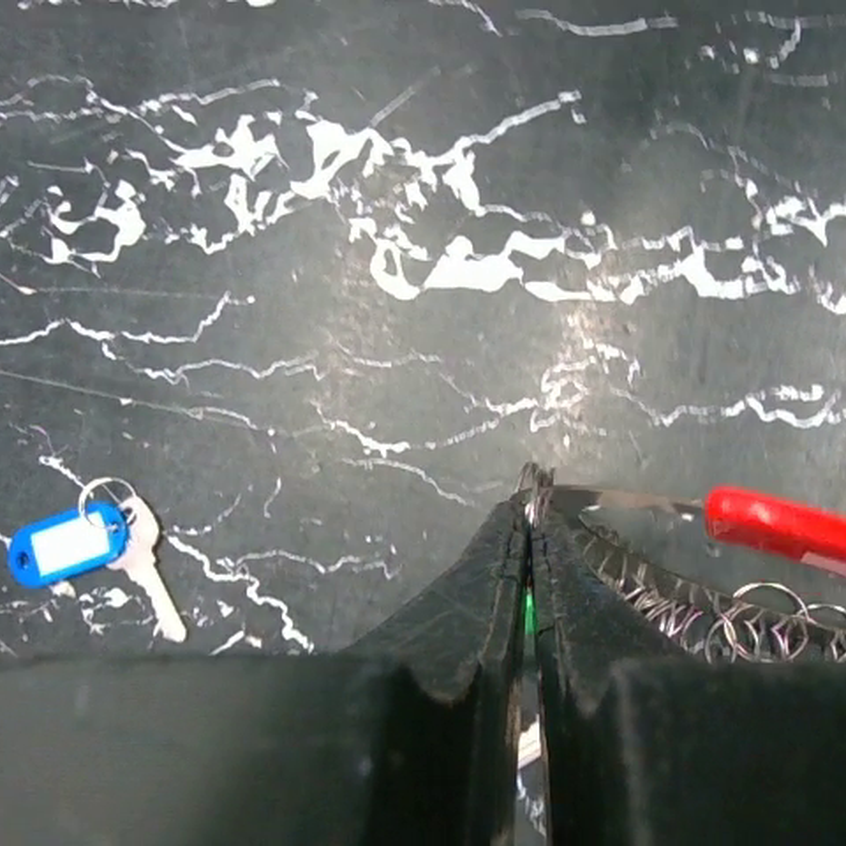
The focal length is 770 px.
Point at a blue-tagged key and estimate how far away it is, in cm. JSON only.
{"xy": [73, 541], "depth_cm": 26.3}
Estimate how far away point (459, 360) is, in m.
0.248
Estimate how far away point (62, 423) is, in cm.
27.4
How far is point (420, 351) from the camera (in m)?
0.251
